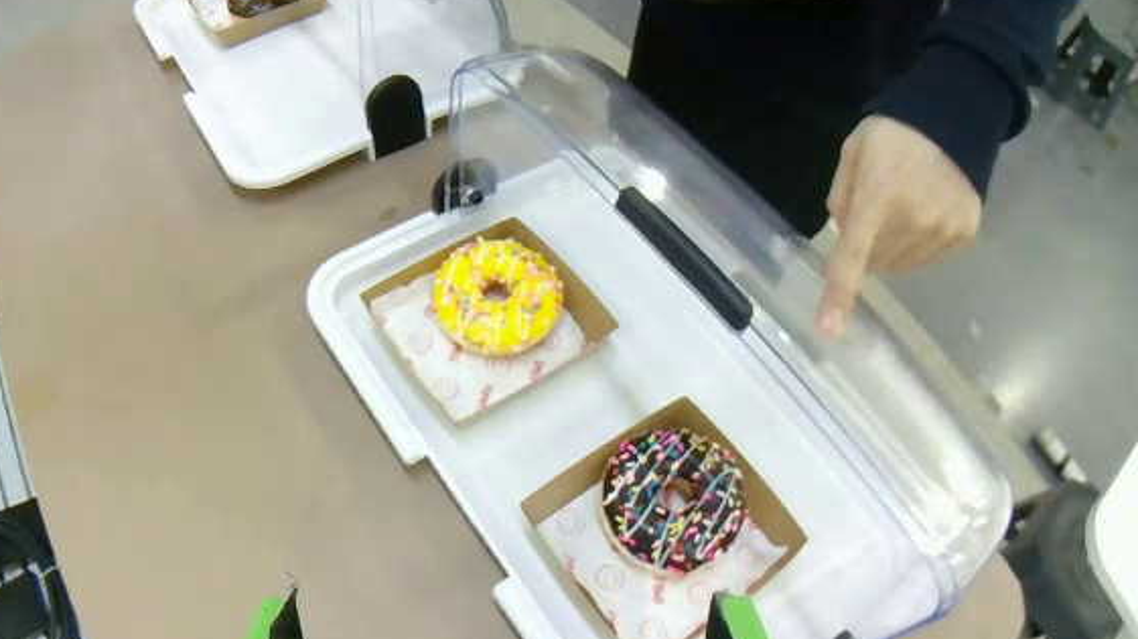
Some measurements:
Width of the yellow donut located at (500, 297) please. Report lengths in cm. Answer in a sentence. The real-world width of the yellow donut located at (500, 297) is close to 9.4 cm.
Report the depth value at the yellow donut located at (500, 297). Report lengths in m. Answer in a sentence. The yellow donut located at (500, 297) is at a depth of 0.525 m.
